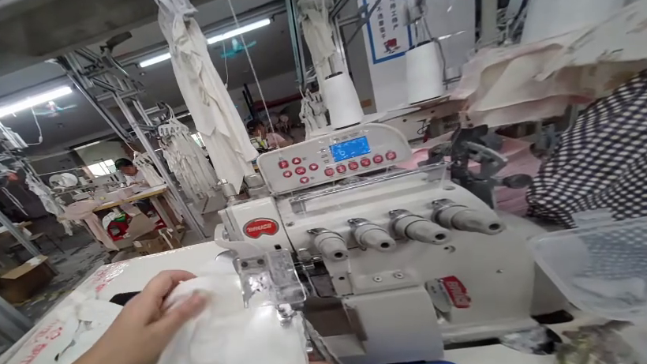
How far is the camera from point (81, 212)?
172.4 centimetres

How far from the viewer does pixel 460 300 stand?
277 millimetres

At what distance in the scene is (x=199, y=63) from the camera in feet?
2.896

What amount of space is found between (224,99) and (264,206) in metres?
0.912

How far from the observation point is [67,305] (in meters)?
0.323

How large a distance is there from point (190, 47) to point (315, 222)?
3.358 feet

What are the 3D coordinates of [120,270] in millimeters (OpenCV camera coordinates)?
(-520, 309, 486)

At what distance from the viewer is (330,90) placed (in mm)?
477

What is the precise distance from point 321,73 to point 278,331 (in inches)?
79.48

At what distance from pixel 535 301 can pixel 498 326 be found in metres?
0.047

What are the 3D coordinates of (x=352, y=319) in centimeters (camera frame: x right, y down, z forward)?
(2.6, 16.4, 22.3)

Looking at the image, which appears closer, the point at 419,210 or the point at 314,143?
the point at 419,210

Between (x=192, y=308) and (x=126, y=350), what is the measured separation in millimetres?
64

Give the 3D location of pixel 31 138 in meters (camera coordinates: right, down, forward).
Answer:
(-2.953, -0.671, 1.830)

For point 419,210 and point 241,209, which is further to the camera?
point 419,210

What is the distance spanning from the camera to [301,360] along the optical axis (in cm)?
17.5

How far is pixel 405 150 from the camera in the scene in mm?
321

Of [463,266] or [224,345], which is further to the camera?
[463,266]

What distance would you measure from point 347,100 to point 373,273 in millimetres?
373

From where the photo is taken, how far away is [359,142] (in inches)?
12.18

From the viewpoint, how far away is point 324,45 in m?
1.849
